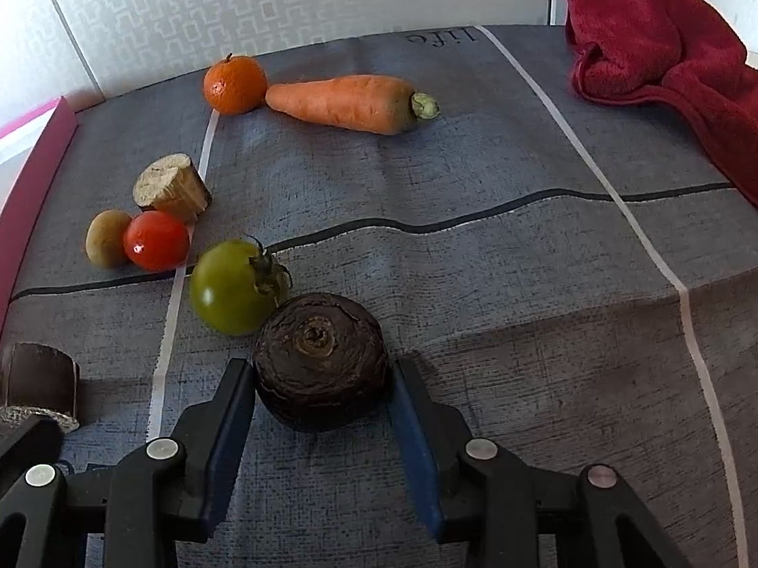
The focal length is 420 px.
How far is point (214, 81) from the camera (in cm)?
22.7
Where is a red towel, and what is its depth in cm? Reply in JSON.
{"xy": [644, 39], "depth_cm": 17.3}
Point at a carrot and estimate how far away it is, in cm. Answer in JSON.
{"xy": [372, 103], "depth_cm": 18.6}
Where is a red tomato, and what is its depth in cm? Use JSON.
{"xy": [157, 239], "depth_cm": 16.2}
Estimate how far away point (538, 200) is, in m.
0.15
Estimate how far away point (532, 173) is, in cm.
16.6
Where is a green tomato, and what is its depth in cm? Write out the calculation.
Location: (236, 285)
Edges: (203, 320), (266, 252)
Apparent size = √((266 − 203)² + (320 − 252)²) = 93 px
Actual size ≈ 3.1 cm
Depth = focal length × actual size ÷ apparent size = 420 × 3.1 ÷ 93 = 14.0 cm
